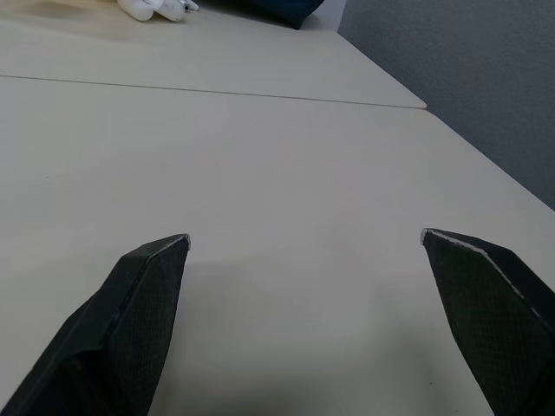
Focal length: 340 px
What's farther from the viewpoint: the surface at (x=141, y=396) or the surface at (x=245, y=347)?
the surface at (x=245, y=347)
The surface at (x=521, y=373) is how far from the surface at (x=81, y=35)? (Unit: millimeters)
roughly 361 mm
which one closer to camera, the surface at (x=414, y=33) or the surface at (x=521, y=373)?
the surface at (x=521, y=373)
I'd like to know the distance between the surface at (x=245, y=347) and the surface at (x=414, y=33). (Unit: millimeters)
roughly 591 mm
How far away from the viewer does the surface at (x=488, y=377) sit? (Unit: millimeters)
roughly 71 mm
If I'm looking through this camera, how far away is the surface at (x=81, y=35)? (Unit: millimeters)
roughly 287 mm
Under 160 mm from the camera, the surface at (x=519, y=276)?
yes
